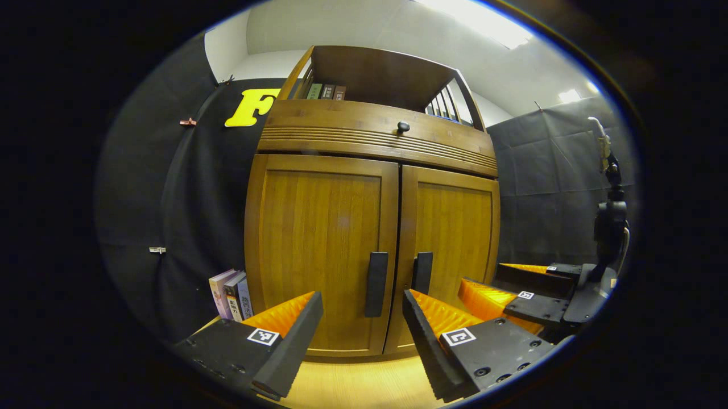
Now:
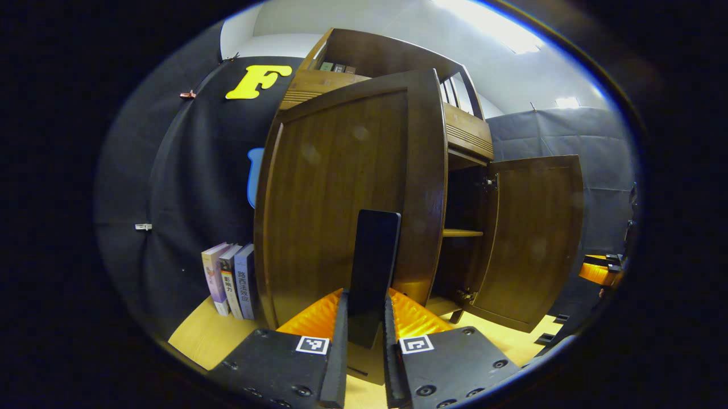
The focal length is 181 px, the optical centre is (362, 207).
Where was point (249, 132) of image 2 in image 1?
[251, 160]
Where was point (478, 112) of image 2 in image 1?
[478, 122]
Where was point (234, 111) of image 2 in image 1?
[234, 139]
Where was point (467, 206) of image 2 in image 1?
hidden
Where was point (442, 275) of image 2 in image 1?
hidden
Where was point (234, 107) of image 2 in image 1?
[234, 135]
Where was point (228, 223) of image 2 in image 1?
[237, 250]
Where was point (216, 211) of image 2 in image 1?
[225, 237]
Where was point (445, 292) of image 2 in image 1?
hidden
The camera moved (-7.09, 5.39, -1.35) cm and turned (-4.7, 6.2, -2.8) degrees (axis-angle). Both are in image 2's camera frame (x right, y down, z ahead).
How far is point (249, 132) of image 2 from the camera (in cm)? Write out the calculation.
Match in image 1: (251, 160)
Lens distortion: too large to triangulate
Estimated depth ≈ 63.2 cm
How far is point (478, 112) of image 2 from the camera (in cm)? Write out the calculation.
Match in image 1: (478, 122)
Lens distortion: too large to triangulate
Estimated depth ≈ 45.5 cm
